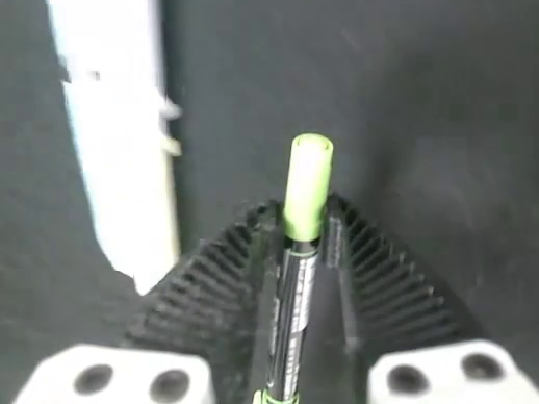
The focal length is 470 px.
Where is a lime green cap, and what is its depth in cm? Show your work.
Location: (310, 161)
Edges: (287, 184), (327, 190)
Size in the image = sqrt((327 - 287)**2 + (190 - 184)**2) = 40 px
Real size ~ 1.0 cm
Depth = focal length * real size / size in the image = 470 * 1.0 / 40 = 11.8 cm
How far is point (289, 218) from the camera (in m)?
0.123
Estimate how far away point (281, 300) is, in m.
0.131
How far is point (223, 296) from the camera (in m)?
0.095
